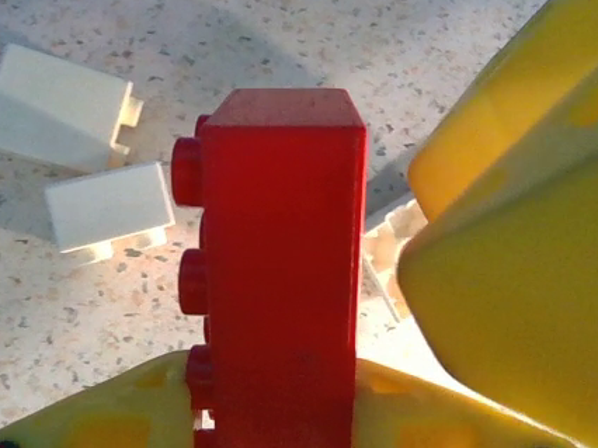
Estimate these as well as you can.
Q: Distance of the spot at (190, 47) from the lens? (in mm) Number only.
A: 186
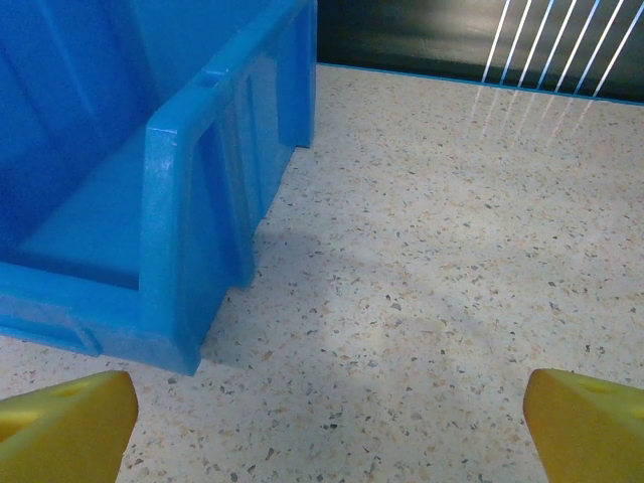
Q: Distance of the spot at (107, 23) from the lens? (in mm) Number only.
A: 261
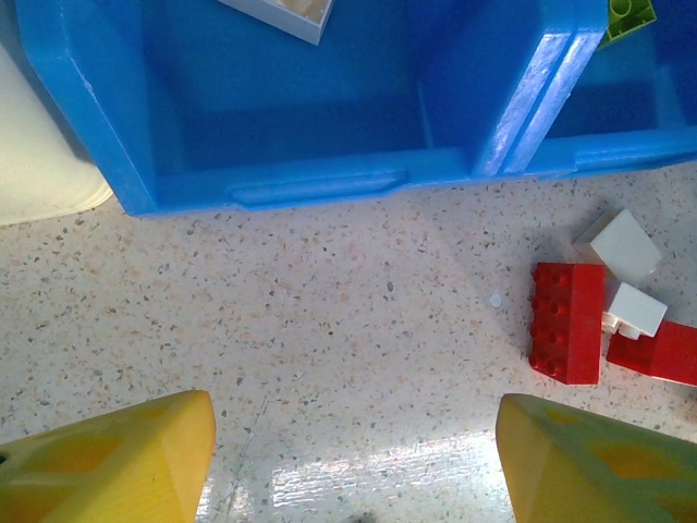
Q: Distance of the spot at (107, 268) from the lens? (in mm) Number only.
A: 211
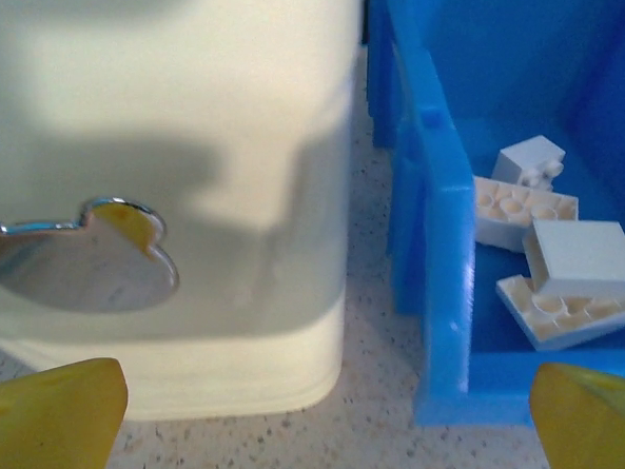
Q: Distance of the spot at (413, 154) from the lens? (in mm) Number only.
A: 130
